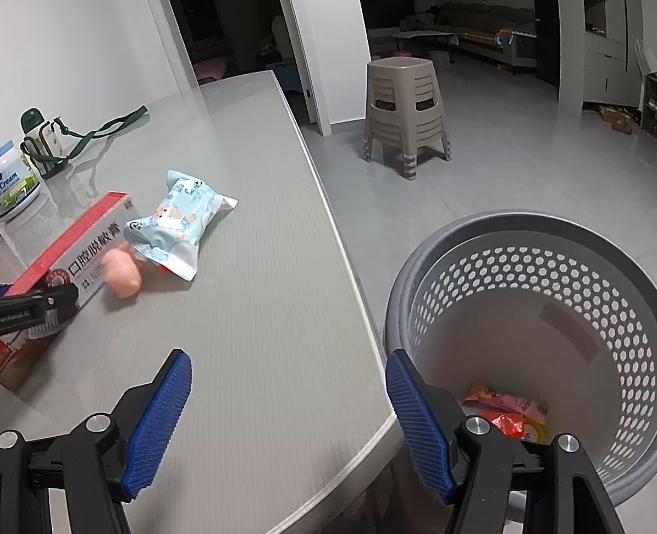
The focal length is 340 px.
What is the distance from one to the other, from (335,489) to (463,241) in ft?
0.749

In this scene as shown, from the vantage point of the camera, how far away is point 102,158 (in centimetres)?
59.0

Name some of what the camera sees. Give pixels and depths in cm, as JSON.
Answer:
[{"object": "table", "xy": [232, 320], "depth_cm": 21.1}]

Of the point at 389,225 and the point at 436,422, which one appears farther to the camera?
the point at 389,225

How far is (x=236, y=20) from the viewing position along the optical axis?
13.048 feet

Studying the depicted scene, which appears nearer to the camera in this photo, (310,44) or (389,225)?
(389,225)

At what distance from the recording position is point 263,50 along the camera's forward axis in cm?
342.6

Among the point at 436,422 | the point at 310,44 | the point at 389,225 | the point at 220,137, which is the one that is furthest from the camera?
the point at 310,44

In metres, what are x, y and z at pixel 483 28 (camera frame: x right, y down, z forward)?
(2.427, -3.511, 3.713)

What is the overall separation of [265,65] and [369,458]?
425.6cm

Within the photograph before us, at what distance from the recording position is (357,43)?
1859 millimetres

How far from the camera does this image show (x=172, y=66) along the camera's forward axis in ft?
5.732

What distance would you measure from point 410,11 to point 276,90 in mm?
7026

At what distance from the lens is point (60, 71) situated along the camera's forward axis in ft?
3.011

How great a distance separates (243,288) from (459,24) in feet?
20.333

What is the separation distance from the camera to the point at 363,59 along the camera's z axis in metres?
1.949

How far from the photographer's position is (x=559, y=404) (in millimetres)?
312

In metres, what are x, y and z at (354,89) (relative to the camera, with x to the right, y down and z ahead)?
(0.207, -1.223, 2.108)
